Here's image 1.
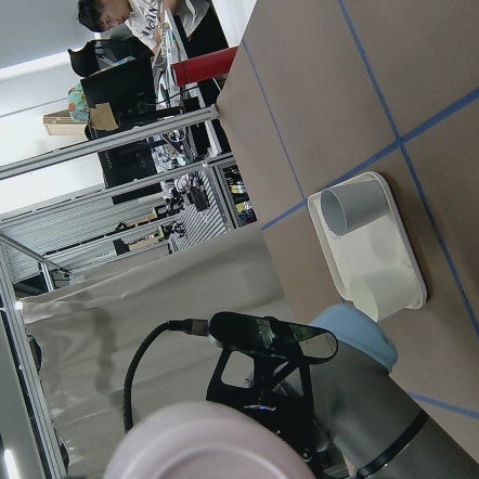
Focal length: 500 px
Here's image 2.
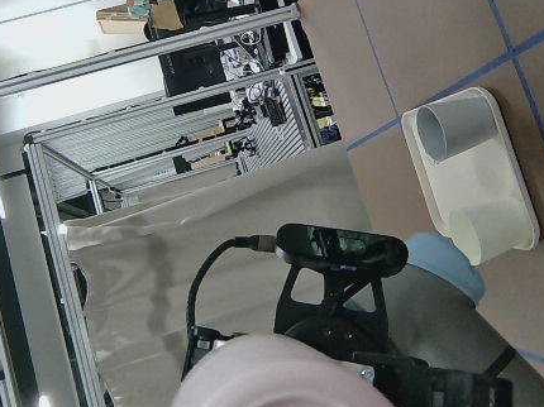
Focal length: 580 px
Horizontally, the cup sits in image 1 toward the right.
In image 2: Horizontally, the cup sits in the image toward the right.
